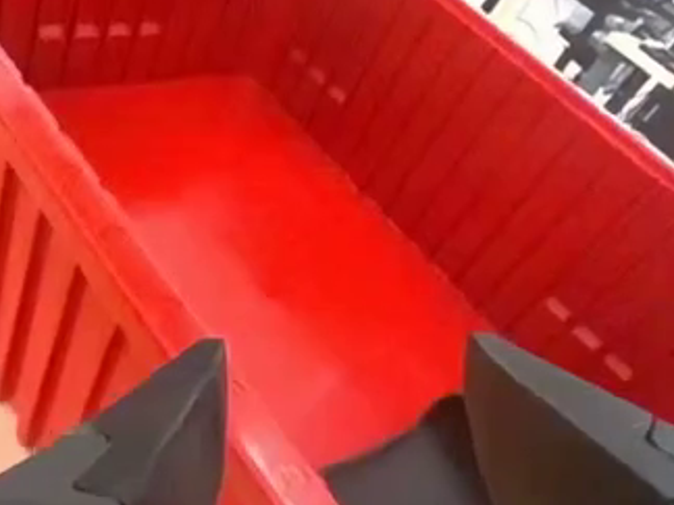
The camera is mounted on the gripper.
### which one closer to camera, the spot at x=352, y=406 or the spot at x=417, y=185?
the spot at x=352, y=406

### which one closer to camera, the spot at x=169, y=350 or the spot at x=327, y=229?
the spot at x=169, y=350

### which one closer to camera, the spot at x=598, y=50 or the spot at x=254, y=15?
the spot at x=254, y=15

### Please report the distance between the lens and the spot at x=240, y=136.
65.1 centimetres

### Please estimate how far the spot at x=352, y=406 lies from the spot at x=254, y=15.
40.9 centimetres

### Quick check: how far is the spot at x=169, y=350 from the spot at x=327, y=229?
42.1 centimetres

